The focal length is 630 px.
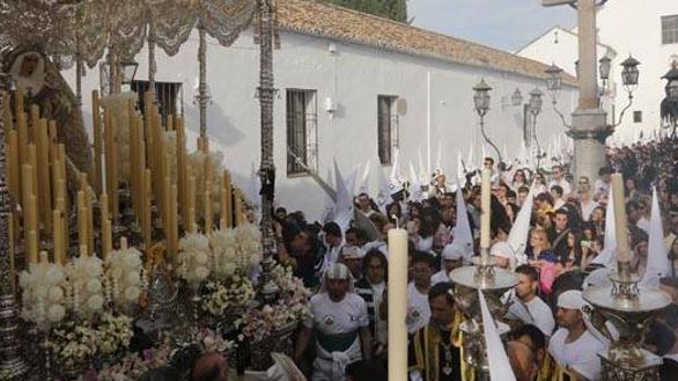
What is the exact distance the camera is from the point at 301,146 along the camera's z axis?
1364 cm

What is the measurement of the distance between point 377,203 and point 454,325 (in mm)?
7177

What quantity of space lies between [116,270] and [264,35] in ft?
7.08

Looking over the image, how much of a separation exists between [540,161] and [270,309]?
20.7 m

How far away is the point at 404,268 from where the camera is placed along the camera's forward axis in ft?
4.39

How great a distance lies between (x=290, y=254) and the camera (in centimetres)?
698

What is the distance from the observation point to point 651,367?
1.81 m

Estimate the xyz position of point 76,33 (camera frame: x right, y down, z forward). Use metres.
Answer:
(-2.31, -1.39, 5.39)

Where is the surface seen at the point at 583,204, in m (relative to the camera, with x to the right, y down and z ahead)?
(3.53, 0.19, 9.27)

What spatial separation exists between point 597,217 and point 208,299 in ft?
18.0

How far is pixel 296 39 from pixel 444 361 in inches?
393

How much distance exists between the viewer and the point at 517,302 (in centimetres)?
465

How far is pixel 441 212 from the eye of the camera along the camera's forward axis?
8.89 meters

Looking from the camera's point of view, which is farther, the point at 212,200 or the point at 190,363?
the point at 212,200

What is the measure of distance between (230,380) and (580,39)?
30.5ft

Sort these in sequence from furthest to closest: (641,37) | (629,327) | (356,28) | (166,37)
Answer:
1. (641,37)
2. (356,28)
3. (166,37)
4. (629,327)

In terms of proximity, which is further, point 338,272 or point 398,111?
point 398,111

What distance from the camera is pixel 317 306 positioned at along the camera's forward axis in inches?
195

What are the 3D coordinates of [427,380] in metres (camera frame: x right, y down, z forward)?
(0.56, 1.20, 4.08)

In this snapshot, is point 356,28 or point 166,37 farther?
point 356,28

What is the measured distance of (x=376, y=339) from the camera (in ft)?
17.2

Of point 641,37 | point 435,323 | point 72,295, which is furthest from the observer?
point 641,37

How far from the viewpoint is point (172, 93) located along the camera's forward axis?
33.9 feet
